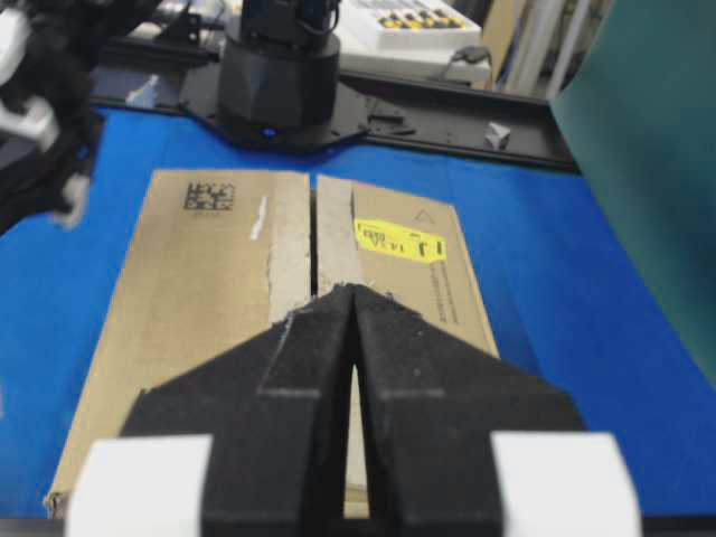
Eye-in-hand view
Prompt: the surface at (82, 289) or the surface at (423, 260) nearer to camera
Response: the surface at (423, 260)

Prompt: Need depth of the surface at (483, 239) from the camera.
Response: 68.1 cm

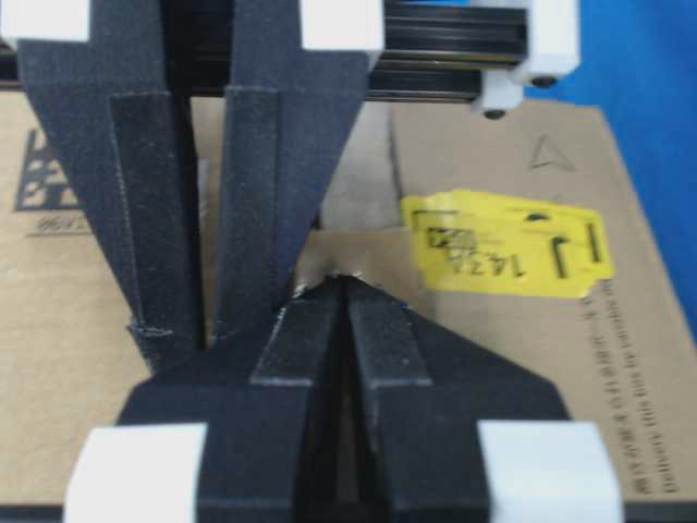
Prompt: the surface at (668, 494) or the surface at (146, 323) nearer to camera
Response: the surface at (146, 323)

Prompt: Need depth of the surface at (413, 21) from the camera.
Response: 13.5 cm

